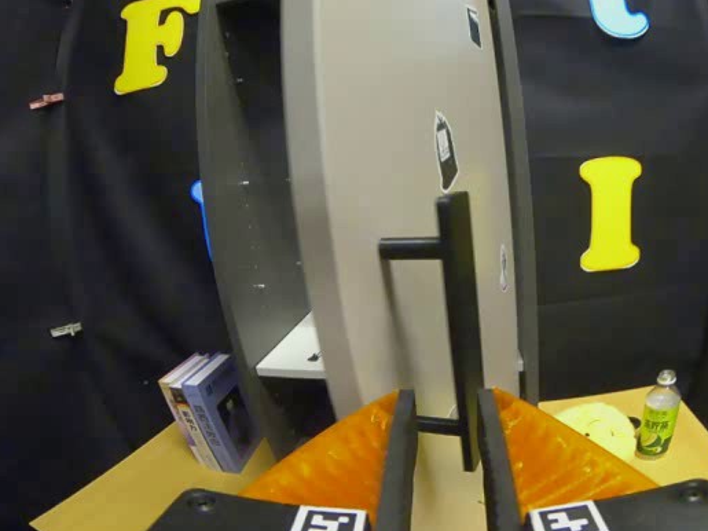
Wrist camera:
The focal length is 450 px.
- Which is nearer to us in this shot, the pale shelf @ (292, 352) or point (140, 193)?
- The pale shelf @ (292, 352).
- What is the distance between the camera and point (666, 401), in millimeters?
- 546 mm.
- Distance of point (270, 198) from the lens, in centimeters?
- 63.4 cm.
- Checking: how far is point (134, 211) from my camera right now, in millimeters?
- 945 mm.
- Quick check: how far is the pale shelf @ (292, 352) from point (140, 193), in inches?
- 24.1 in.
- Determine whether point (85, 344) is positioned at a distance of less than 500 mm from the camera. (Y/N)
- N.
